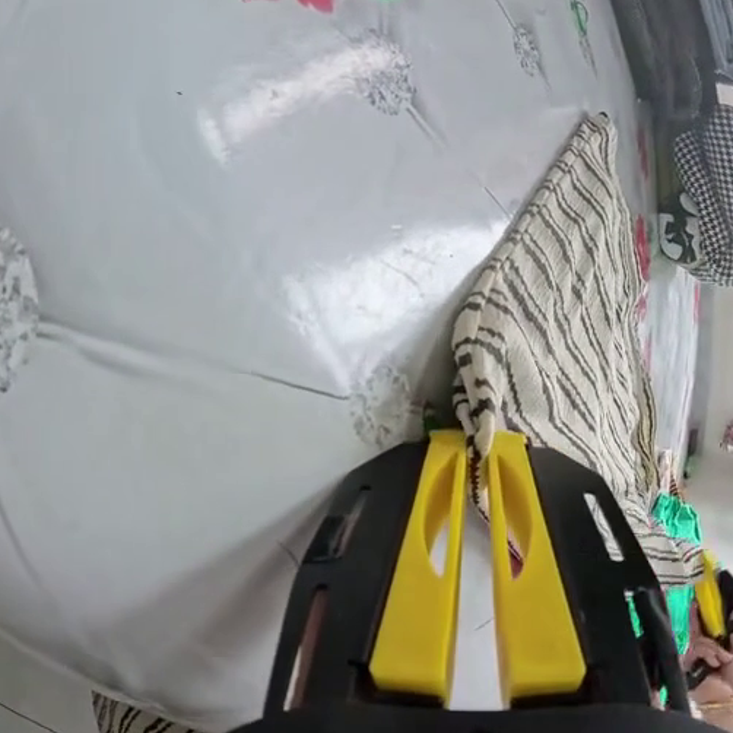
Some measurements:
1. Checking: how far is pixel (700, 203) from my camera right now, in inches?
20.8
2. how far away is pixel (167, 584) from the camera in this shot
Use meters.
0.092
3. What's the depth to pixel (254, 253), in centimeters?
11.3
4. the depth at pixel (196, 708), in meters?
0.090
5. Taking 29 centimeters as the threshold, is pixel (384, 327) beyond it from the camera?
No.
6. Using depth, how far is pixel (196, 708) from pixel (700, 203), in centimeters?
84.7
